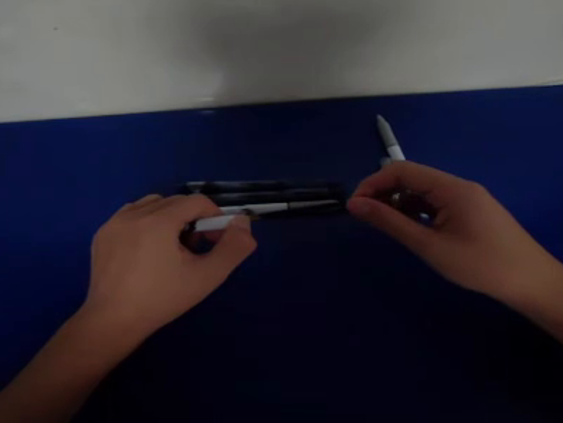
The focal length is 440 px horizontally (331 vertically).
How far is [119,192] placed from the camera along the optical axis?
374mm

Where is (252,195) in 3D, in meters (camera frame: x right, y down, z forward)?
(-0.025, -0.020, 0.371)

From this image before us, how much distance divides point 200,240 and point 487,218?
0.18 meters

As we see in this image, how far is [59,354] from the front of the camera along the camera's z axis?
0.869 feet

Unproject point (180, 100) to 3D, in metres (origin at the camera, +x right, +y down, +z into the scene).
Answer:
(-0.094, -0.136, 0.390)

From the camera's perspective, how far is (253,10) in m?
0.32

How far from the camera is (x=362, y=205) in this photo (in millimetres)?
288

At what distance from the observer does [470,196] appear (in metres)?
0.27

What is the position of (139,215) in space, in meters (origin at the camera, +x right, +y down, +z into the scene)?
(-0.087, 0.002, 0.270)

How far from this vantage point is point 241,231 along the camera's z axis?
0.28m

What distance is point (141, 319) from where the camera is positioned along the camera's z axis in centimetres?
26.8

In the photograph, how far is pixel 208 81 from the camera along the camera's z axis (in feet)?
1.24

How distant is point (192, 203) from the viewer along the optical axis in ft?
0.94
